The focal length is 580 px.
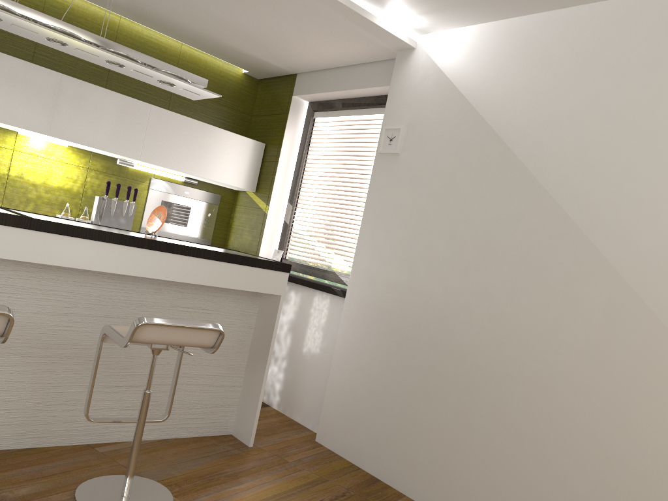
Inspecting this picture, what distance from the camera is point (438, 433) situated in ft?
10.4

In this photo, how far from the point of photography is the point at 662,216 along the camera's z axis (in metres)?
2.51

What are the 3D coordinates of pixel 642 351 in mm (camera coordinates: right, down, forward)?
(1324, 436, 2486)

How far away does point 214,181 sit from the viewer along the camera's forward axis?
15.7 ft

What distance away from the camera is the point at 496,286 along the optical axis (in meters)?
3.05

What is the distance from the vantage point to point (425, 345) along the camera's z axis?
3331 millimetres

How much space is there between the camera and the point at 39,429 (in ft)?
9.46

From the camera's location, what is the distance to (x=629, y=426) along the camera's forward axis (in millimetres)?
2476

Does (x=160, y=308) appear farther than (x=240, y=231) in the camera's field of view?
No

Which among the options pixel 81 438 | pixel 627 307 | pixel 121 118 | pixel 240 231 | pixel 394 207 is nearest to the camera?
pixel 627 307

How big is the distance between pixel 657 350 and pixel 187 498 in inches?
86.2

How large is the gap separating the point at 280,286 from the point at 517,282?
137 centimetres

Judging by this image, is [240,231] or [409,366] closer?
[409,366]

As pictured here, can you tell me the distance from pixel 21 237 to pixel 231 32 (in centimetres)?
235

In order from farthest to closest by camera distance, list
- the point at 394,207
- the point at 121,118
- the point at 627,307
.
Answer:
the point at 121,118
the point at 394,207
the point at 627,307

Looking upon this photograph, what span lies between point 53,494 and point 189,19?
3.15m

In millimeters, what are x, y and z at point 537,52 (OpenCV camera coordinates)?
(1086, -1059, 3093)

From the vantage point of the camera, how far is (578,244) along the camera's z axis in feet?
9.06

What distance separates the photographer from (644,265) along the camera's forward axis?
2.53 meters

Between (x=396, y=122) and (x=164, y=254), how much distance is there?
174 cm

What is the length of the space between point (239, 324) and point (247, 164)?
182 centimetres

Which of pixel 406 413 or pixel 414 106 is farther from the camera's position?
pixel 414 106

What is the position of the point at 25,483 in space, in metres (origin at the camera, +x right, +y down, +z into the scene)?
(-1.34, 1.01, 2.51)
